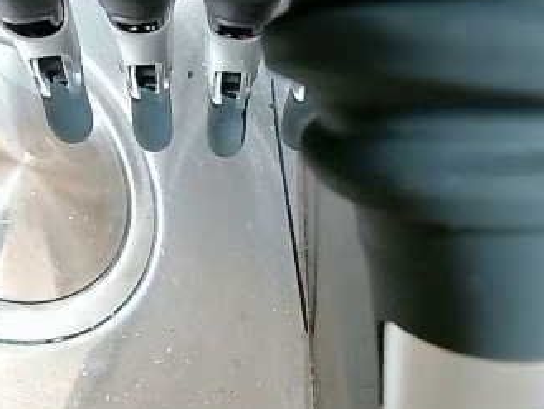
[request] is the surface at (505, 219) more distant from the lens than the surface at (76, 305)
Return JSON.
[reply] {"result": false}
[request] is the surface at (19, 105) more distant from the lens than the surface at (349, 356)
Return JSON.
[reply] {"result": false}
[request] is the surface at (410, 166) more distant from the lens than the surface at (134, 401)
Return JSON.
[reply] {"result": false}
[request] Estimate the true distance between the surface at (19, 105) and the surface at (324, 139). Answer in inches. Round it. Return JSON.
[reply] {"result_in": 7}
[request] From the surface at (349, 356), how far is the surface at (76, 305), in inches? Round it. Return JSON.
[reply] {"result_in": 7}
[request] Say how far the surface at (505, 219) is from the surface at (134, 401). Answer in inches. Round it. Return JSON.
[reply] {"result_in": 7}
